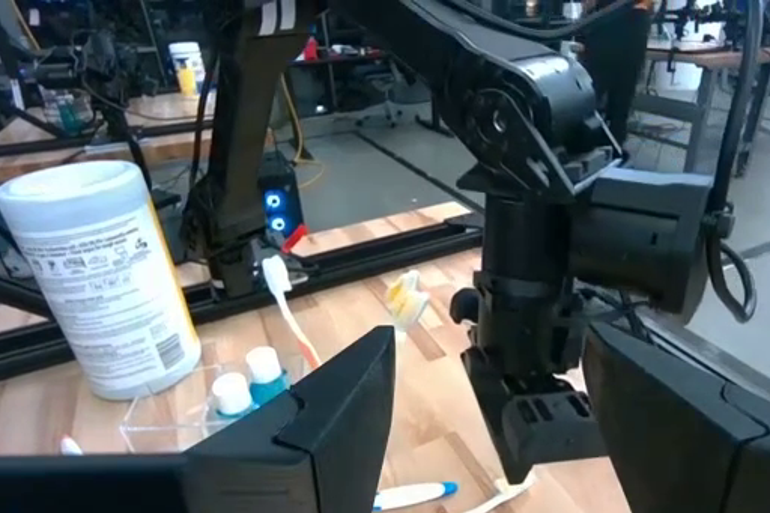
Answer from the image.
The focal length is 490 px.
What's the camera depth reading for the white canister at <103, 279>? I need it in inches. From the lens, the white canister at <103, 279> is about 16.5 inches away.
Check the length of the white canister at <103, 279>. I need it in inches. The longest side of the white canister at <103, 279> is approximately 8.9 inches.
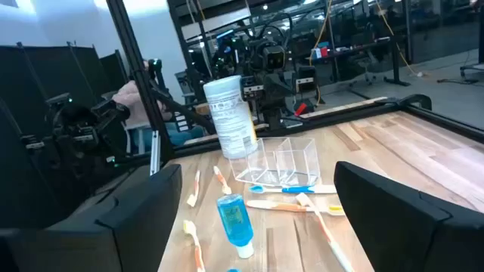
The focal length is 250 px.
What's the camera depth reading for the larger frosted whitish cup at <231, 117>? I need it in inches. From the lens, the larger frosted whitish cup at <231, 117> is about 25.2 inches away.
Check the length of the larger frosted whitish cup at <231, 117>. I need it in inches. The longest side of the larger frosted whitish cup at <231, 117> is approximately 8.5 inches.
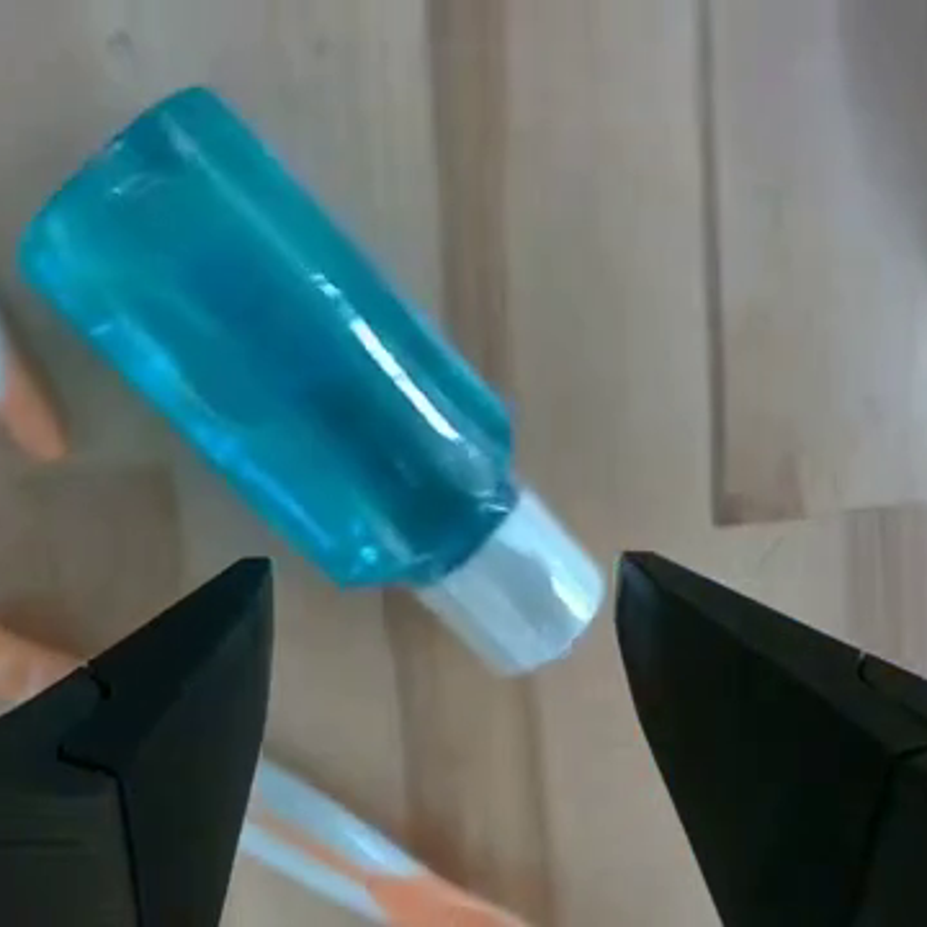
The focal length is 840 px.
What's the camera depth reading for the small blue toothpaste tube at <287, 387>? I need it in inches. From the lens, the small blue toothpaste tube at <287, 387> is about 4.3 inches away.
